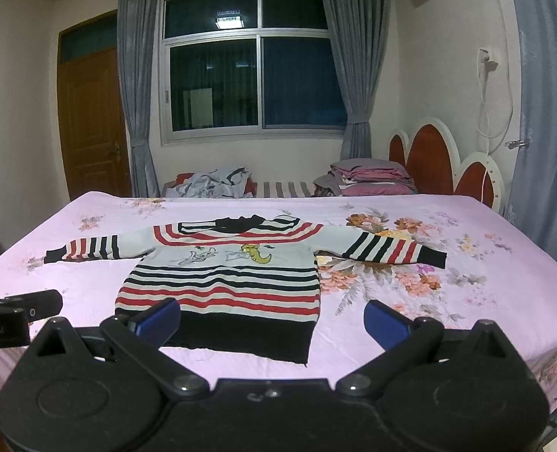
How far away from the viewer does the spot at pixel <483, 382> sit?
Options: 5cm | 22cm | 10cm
5cm
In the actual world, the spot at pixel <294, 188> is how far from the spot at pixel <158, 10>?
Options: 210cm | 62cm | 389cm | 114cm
210cm
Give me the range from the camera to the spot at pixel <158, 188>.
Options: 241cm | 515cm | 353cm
241cm
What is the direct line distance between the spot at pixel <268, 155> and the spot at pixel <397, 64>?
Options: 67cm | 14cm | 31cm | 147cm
147cm
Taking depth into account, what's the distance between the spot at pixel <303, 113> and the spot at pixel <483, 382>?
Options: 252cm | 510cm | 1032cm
252cm
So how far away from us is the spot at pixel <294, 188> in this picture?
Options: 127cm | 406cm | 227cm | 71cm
227cm
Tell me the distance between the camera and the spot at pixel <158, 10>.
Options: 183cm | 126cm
183cm
